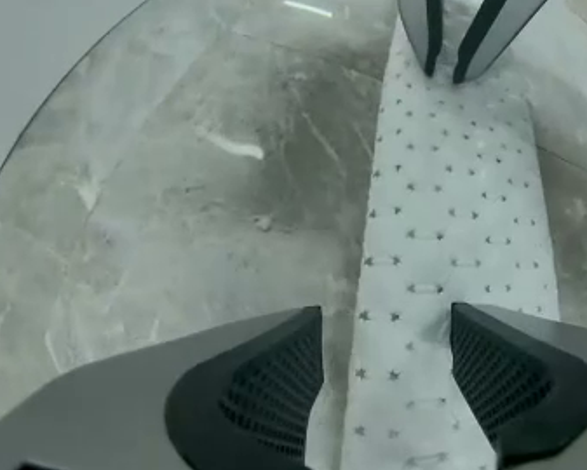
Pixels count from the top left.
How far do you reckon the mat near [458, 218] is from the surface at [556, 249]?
13.1 cm.
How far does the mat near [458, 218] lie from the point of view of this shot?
10.2 cm.
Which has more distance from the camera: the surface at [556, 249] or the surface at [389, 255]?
The surface at [556, 249].
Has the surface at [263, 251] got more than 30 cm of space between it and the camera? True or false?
False.
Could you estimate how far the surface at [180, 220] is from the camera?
15.4 cm.
